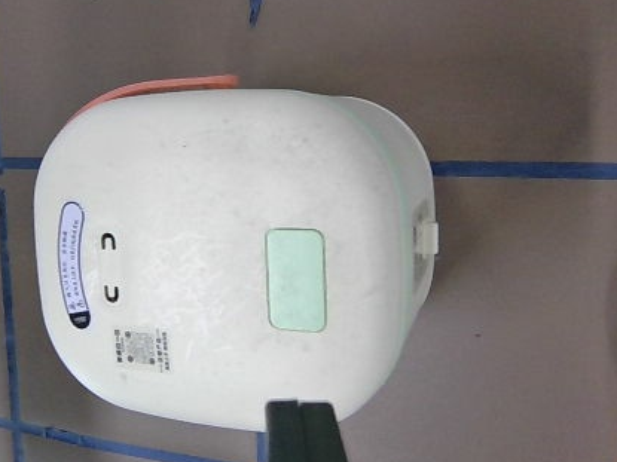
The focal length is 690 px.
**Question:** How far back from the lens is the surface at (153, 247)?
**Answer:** 0.312 m

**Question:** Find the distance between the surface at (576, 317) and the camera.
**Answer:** 0.442 m

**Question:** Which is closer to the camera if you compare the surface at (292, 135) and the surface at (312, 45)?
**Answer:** The surface at (292, 135)

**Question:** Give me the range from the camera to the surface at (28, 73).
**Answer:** 0.539 m

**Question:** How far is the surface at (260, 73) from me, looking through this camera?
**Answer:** 0.477 m

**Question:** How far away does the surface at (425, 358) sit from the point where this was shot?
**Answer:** 0.478 m

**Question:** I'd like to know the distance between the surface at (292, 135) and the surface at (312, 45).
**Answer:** 0.193 m

